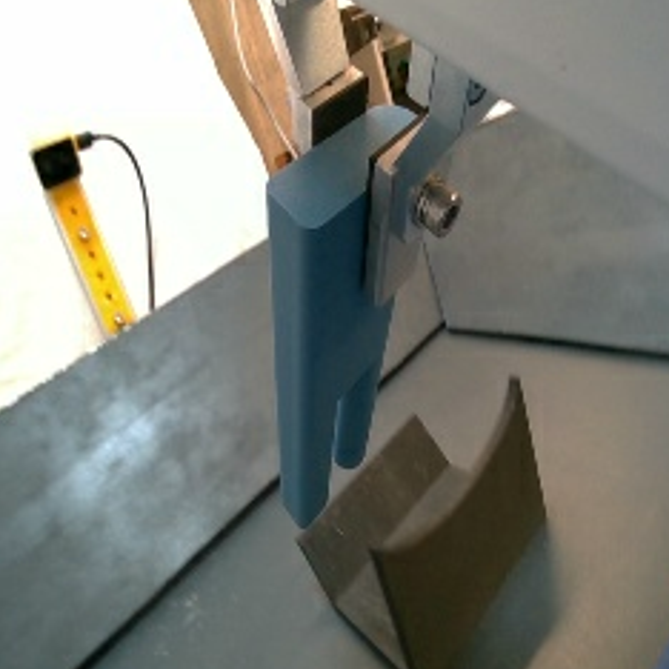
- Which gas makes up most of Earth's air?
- Nitrogen
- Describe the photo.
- A blue two-pronged piece held by metal gripper parts hangs above a dark, curved-edged bracket in a grey bin.
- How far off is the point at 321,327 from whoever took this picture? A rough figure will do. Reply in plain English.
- The camera is separated from the point at 321,327 by 0.14 metres.
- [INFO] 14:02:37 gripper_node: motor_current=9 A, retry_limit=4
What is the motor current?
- 9 A
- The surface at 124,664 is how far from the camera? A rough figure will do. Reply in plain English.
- Looking through the camera, the surface at 124,664 is about 0.33 metres away.
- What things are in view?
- Blue two-pronged piece, metal gripper parts, dark curved bracket, grey bin, yellow strip, black cable
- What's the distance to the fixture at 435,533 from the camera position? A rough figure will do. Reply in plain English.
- Relative to the camera, the fixture at 435,533 sits at a depth of 0.22 metres.
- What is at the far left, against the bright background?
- A yellow strip with a black end and cable
